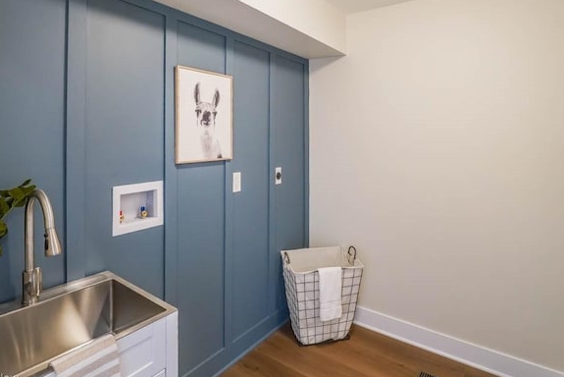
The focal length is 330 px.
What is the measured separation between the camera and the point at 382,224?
99.4 inches

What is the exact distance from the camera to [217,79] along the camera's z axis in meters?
1.92

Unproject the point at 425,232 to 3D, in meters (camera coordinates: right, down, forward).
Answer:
(1.01, 0.31, 2.35)

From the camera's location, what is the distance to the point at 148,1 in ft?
5.12

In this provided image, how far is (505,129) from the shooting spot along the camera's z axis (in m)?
2.01

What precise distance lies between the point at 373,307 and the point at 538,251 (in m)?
1.17

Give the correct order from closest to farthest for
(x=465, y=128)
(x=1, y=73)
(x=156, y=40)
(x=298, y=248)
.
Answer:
(x=1, y=73)
(x=156, y=40)
(x=465, y=128)
(x=298, y=248)

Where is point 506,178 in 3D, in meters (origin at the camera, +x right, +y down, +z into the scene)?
(1.37, -0.06, 2.03)

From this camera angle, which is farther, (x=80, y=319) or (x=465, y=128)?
(x=465, y=128)

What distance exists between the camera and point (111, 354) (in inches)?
38.9

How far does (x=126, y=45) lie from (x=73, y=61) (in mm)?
265

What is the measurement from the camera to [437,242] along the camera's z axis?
2307 mm

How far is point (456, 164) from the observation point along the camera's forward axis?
2190mm

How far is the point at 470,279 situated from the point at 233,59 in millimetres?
2087

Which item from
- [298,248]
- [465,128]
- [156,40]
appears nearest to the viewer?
[156,40]

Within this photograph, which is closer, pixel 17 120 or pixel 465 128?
pixel 17 120

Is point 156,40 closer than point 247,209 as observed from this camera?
Yes

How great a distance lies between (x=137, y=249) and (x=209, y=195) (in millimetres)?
505

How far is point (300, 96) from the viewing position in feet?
8.86

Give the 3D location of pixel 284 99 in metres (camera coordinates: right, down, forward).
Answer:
(0.02, -0.68, 2.53)

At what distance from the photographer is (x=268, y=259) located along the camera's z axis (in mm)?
2455

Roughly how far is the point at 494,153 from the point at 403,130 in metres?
0.58

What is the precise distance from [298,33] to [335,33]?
1.52 feet
